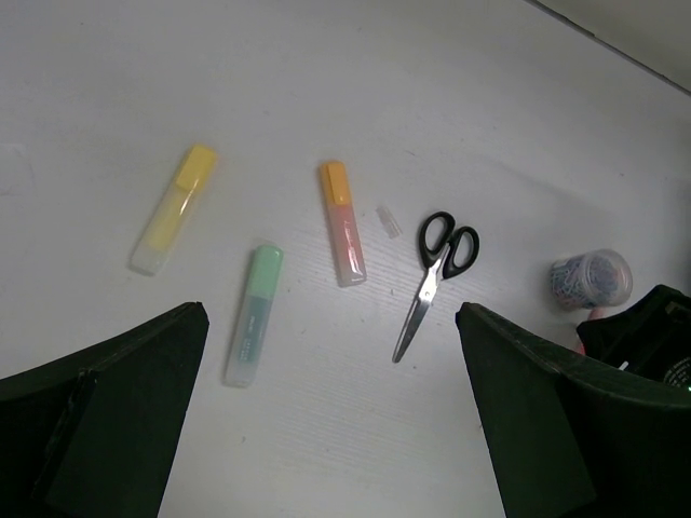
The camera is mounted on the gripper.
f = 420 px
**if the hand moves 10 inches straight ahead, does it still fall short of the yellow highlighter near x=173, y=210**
No

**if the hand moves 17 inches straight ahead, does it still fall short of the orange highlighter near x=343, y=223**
No

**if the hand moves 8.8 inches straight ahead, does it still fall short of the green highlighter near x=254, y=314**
No

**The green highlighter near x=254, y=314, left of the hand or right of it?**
Left

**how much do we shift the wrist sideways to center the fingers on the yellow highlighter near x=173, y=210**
Left: 5.5 inches

